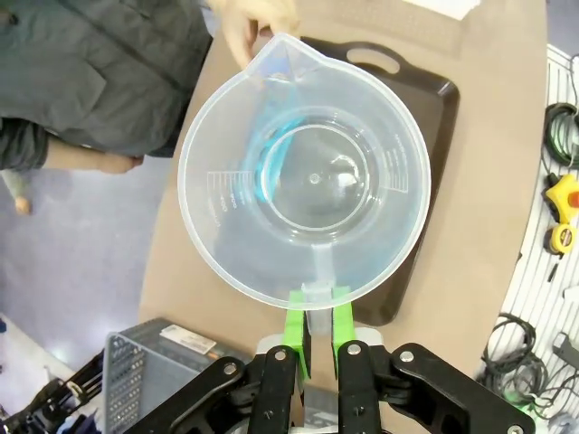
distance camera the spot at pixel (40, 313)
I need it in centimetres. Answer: roughly 166.3 cm
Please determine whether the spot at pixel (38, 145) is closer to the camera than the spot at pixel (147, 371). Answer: yes
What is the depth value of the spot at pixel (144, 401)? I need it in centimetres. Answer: roughly 54.5 cm
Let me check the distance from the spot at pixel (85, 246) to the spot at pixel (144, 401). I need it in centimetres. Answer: roughly 135.8 cm
